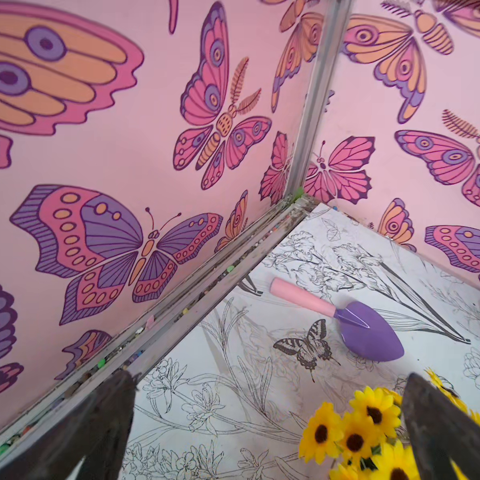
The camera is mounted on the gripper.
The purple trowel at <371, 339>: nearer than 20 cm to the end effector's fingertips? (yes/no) No.
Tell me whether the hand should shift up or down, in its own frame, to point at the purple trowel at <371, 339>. Down.
